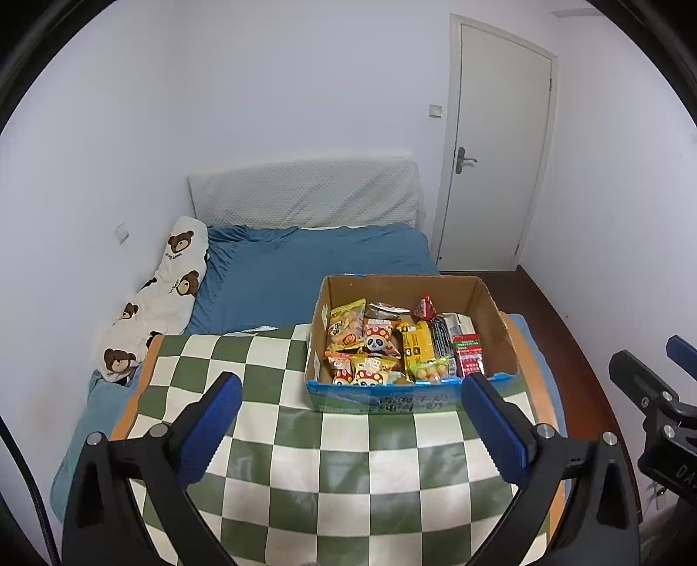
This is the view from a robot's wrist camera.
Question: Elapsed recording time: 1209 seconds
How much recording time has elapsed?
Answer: 1209 seconds

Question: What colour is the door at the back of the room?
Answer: White

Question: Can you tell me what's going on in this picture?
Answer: Black robot grippers with blue pads are held over a bed in a small white-walled room, where a box of packaged snacks sits on a checkered cover.

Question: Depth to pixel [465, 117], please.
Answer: That's 1.22 m.

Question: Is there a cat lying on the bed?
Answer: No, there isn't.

